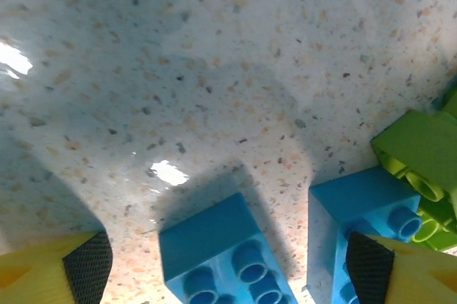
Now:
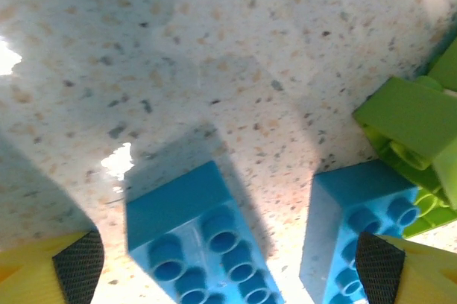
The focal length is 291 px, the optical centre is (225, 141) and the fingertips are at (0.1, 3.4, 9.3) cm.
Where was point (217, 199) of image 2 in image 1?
[246, 232]
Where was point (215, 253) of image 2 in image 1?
[245, 283]
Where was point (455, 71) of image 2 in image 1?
out of view
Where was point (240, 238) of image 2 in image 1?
[267, 268]
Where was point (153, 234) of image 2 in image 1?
[188, 265]
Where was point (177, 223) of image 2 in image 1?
[210, 255]
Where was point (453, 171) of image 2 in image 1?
out of view
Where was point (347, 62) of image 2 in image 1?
[366, 99]
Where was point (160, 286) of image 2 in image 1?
out of view
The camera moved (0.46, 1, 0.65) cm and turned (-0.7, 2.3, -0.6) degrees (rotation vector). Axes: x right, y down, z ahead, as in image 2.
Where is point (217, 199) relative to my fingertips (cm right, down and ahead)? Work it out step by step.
In image 1: (246, 232)
Lens distortion: small
Without the rotation = (246, 232) rotated by (0.7, -2.3, 0.6) degrees = (233, 228)
Disparity in y = 228 - 199 = 29 px
Pixels from centre = 228 - 141 = 87 px
Depth = (focal length * move down - pixels from centre * move ahead) / disparity = (291 * 1 - 87 * 0.65) / 29 = (291 - 56.55) / 29 = 234.45 / 29 = 8.1 cm
Right of the camera = (x - centre x) * depth / focal length = (217 - 225) * 8.1 / 291 = -0.2 cm
Down from the camera = (y - centre y) * depth / focal length = (199 - 141) * 8.1 / 291 = 1.6 cm
From the fingertips = (right, down, depth) - fingertips = (-0.2, 1.6, 8.1) - (0.1, 3.4, 9.3) = (-0.3, -1.8, -1.2) cm
Between the fingers? no
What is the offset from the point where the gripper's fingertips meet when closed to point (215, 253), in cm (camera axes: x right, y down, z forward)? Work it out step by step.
In image 1: (245, 283)
Lens distortion: small
Without the rotation = (245, 283) rotated by (0.7, -2.3, 0.6) degrees = (232, 279)
Disparity in y = 279 - 253 = 26 px
Pixels from centre = 279 - 141 = 138 px
Depth = (focal length * move down - pixels from centre * move ahead) / disparity = (291 * 1 - 138 * 0.65) / 26 = (291 - 89.7) / 26 = 201.3 / 26 = 7.7 cm
Right of the camera = (x - centre x) * depth / focal length = (215 - 225) * 7.7 / 291 = -0.3 cm
Down from the camera = (y - centre y) * depth / focal length = (253 - 141) * 7.7 / 291 = 3.0 cm
From the fingertips = (right, down, depth) - fingertips = (-0.3, 3.0, 7.7) - (0.1, 3.4, 9.3) = (-0.4, -0.4, -1.6) cm
Between the fingers? maybe
